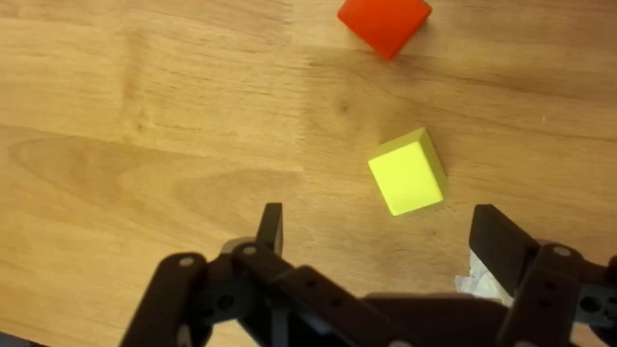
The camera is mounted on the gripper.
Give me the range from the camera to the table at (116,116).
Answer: Around 245 millimeters.
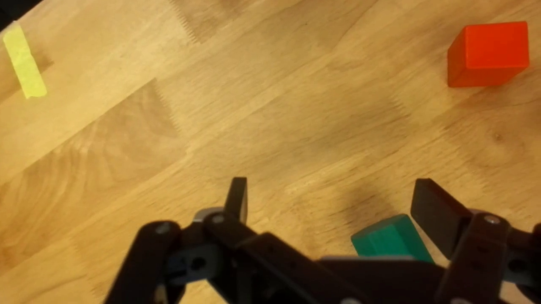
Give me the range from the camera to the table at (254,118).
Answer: Around 244 millimeters.
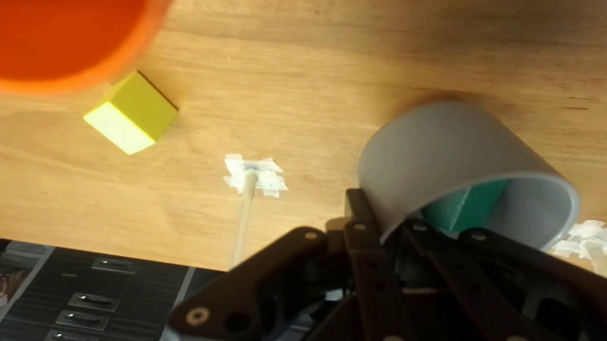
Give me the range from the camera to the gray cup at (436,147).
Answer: Around 144 millimeters.
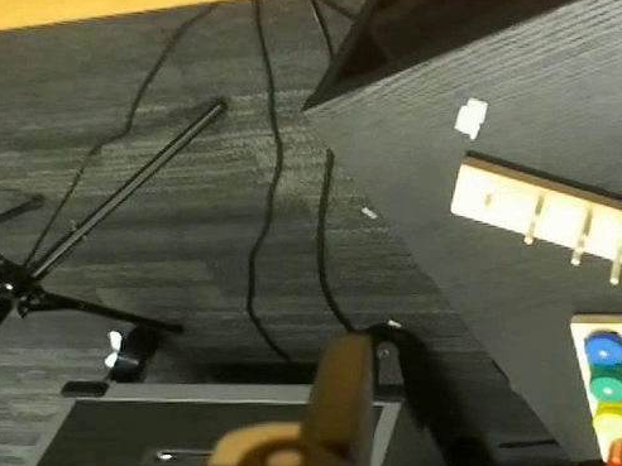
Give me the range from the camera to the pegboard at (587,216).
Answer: Around 696 millimeters.
